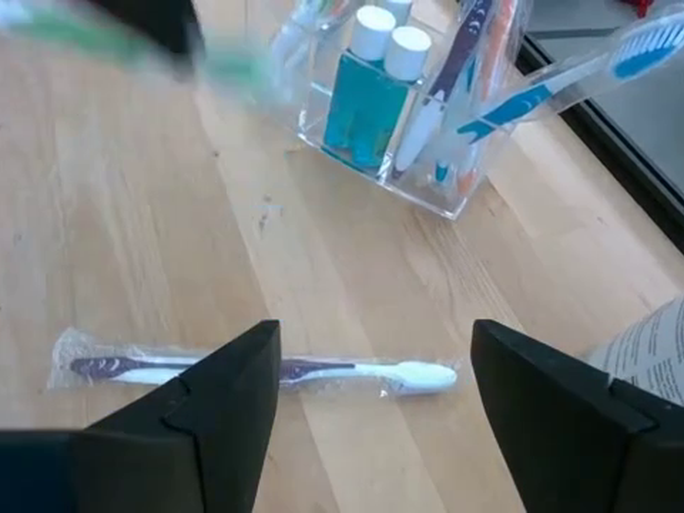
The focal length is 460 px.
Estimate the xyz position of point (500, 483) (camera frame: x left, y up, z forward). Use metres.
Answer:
(-0.076, -0.109, 0.220)

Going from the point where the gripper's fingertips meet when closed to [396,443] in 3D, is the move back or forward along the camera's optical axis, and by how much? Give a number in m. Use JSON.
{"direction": "forward", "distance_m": 0.112}

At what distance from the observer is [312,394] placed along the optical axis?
226 mm

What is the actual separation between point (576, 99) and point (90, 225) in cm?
25.7

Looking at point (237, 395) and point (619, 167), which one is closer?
point (237, 395)

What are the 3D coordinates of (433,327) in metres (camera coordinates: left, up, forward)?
(-0.052, -0.040, 0.261)

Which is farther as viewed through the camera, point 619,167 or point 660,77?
point 660,77

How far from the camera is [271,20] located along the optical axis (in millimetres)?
404

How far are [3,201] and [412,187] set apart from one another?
0.247m

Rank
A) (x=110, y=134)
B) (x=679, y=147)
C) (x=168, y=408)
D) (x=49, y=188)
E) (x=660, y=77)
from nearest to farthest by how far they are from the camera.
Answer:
(x=168, y=408)
(x=49, y=188)
(x=110, y=134)
(x=679, y=147)
(x=660, y=77)

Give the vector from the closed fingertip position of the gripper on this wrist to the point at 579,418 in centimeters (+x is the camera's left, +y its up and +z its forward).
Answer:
(-2.7, -0.5, -4.2)

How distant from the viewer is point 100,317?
0.744 ft

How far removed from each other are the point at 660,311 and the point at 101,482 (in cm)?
25.2

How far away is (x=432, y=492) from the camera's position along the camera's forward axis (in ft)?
0.695

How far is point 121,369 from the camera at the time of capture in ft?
0.692

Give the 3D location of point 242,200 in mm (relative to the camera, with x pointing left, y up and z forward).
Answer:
(62, 35, 286)

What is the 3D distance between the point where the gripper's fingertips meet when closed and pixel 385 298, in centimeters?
15.8

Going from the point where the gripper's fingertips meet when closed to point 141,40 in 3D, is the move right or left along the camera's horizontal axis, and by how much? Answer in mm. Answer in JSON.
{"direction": "left", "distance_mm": 70}

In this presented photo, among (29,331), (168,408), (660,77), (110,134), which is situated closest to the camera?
(168,408)

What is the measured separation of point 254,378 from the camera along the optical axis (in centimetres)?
8.1

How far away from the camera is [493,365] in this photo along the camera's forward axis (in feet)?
0.308

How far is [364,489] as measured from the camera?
207mm

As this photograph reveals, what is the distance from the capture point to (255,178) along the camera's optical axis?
29.8 centimetres

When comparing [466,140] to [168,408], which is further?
[466,140]

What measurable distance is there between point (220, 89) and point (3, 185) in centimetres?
15.8

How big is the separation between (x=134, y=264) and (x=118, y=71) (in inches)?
6.71

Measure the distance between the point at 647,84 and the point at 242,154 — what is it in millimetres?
2590
